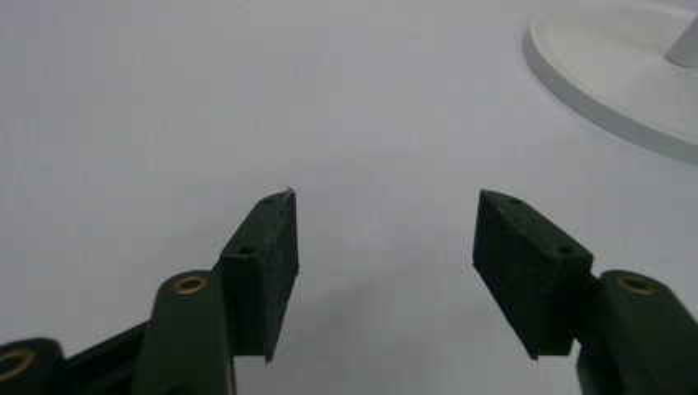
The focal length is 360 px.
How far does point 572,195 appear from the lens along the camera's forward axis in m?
0.180

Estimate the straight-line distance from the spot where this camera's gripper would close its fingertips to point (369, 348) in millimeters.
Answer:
48

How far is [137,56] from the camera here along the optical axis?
9.29 inches

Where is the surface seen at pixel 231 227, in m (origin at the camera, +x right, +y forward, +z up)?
(-0.051, 0.155, -0.013)

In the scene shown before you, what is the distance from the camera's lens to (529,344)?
0.078 meters

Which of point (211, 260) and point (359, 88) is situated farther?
point (359, 88)

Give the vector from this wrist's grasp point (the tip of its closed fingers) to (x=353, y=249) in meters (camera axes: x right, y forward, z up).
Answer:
(-0.008, 0.039, -0.014)

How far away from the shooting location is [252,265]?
70mm

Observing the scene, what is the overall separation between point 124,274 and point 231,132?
0.291 ft

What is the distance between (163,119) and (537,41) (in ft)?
0.844

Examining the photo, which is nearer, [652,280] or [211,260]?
[652,280]

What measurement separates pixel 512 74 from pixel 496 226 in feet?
0.647

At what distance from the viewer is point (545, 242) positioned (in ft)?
0.244

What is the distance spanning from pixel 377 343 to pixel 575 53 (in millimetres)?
251

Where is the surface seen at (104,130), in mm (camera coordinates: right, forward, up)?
(-131, 189, 36)

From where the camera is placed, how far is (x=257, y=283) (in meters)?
0.071

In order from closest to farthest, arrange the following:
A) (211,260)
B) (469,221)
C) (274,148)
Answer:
1. (211,260)
2. (469,221)
3. (274,148)

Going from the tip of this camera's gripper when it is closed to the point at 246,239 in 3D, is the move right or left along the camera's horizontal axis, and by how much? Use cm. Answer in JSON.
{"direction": "left", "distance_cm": 3.2}

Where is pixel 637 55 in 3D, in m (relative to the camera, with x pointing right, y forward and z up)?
(0.211, 0.259, 0.104)

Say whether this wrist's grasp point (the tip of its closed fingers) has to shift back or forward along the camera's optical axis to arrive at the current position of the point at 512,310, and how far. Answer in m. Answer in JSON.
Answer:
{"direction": "back", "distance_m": 0.030}

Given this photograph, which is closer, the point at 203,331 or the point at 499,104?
the point at 203,331

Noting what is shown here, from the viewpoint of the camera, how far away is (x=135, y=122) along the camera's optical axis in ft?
0.640

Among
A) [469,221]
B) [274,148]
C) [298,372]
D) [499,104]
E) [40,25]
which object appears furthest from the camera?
[40,25]

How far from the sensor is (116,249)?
0.479 feet

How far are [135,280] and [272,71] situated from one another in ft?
0.501

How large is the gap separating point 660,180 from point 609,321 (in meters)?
0.182

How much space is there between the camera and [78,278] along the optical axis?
137 mm
